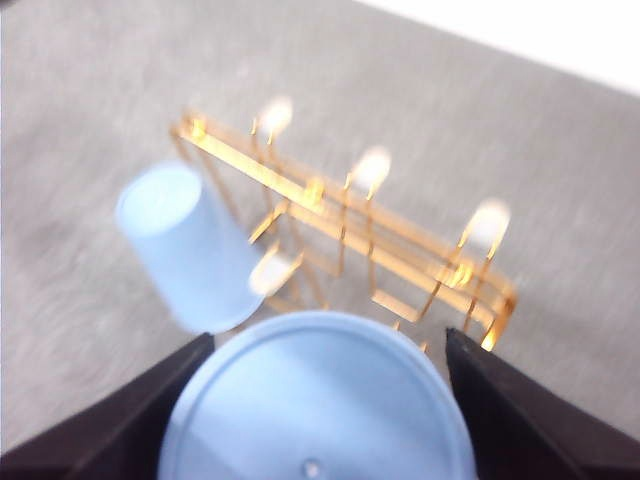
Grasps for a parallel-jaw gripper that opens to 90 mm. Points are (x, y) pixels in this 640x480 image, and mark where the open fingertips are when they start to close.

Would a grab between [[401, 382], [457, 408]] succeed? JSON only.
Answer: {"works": false, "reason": "misses"}

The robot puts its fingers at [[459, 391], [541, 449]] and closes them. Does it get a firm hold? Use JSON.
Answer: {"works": false, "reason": "misses"}

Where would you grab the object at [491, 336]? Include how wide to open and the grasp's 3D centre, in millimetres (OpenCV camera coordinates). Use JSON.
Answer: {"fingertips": [[465, 315], [520, 338]], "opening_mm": 31, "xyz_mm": [93, 50, 257]}

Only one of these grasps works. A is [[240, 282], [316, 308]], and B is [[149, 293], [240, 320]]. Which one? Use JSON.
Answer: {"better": "A", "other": "misses"}

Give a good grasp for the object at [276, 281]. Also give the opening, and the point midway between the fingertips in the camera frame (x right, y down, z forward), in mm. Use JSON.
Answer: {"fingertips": [[243, 275], [315, 308]], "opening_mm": 55, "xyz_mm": [-32, 34, 291]}

